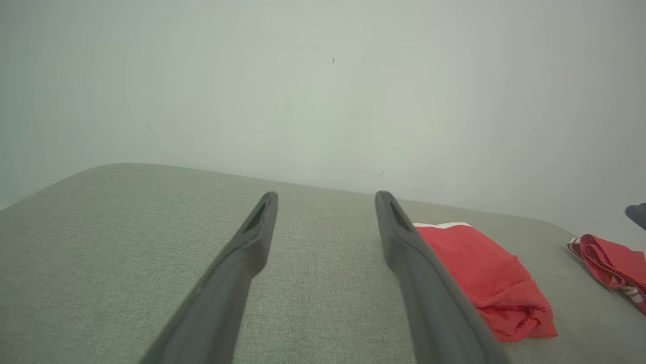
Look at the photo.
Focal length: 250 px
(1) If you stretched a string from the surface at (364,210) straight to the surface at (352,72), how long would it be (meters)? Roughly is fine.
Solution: 0.33 m
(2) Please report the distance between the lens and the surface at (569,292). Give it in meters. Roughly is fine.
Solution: 0.33 m
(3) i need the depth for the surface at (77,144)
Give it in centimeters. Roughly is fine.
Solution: 60 cm
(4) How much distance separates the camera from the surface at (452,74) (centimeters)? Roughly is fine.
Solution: 57 cm
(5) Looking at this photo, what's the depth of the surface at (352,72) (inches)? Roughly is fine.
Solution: 22 in
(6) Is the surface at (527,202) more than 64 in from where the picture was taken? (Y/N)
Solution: N
